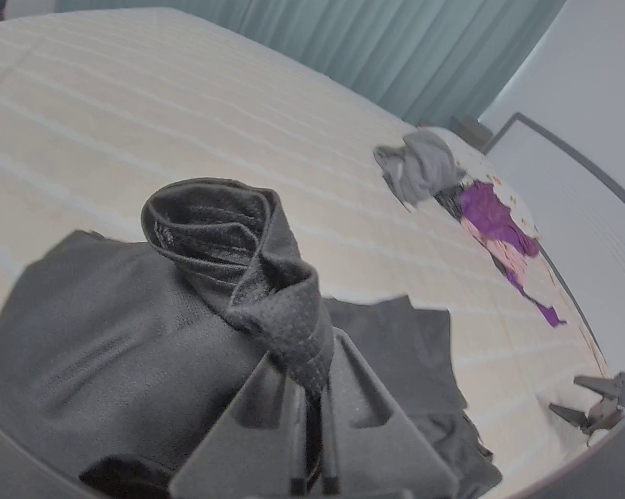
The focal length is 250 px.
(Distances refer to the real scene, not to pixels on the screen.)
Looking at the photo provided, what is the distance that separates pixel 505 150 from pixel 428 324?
1402 millimetres

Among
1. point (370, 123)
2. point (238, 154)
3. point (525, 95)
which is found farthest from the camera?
point (525, 95)

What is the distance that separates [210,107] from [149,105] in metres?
0.101

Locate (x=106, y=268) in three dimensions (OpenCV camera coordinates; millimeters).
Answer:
(-128, 16, 131)

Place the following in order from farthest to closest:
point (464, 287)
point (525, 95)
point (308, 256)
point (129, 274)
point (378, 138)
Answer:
point (525, 95) → point (378, 138) → point (464, 287) → point (308, 256) → point (129, 274)

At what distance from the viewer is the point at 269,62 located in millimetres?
734

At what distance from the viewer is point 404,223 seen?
0.409 m

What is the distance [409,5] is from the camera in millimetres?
907

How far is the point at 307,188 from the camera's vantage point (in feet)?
1.105

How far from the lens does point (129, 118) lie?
0.245 m

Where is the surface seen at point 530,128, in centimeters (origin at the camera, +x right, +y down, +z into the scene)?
(119.1, -59.9, 96.3)

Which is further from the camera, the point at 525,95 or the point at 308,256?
the point at 525,95

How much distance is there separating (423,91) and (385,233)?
58.69 inches

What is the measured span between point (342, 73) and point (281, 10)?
52.3cm

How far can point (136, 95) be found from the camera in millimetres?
273

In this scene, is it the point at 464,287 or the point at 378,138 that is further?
the point at 378,138

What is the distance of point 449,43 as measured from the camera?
104.2 centimetres

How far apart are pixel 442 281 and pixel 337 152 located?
301mm

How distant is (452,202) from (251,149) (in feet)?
1.636

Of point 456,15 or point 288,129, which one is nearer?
point 288,129

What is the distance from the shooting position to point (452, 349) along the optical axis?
10.93 inches

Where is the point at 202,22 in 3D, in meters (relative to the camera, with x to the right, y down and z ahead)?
(-0.514, -1.005, 0.778)

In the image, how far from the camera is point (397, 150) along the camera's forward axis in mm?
541
